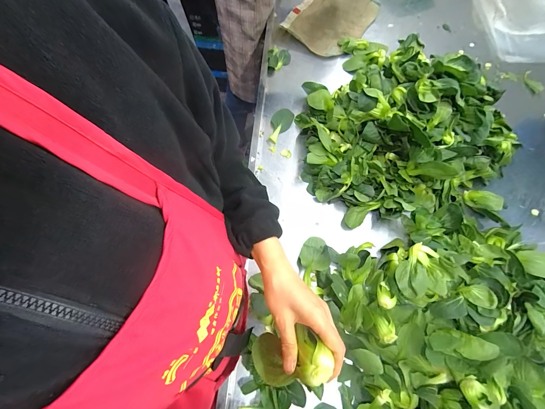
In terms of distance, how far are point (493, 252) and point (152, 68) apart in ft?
2.122

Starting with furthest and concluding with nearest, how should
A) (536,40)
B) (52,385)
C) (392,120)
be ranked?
(536,40) > (392,120) > (52,385)

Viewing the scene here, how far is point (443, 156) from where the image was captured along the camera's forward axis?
0.586 m

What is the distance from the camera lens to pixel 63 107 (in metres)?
0.151

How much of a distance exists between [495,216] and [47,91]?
0.817 metres

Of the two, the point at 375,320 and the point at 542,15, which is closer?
the point at 375,320

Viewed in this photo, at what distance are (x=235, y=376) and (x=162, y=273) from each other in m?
0.430

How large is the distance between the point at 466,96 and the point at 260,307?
732 millimetres

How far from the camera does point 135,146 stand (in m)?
0.188

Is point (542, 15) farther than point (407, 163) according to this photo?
Yes

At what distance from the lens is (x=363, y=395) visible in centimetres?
48.8

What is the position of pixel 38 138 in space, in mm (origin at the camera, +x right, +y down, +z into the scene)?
(-126, -35, 140)

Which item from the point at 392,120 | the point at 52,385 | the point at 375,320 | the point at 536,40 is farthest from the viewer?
the point at 536,40

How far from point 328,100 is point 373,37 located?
16.58 inches

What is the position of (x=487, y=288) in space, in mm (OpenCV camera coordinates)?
(377, 147, 454)

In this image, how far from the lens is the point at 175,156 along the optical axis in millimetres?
222

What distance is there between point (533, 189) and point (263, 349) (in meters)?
0.787

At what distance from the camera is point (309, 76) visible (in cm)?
79.6

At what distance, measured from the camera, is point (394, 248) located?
559 millimetres

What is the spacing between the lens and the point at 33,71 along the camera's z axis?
14.0cm

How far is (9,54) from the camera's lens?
0.133 m

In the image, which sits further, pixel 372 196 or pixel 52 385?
pixel 372 196

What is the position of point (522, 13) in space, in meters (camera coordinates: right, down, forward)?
(0.876, -0.670, 0.910)
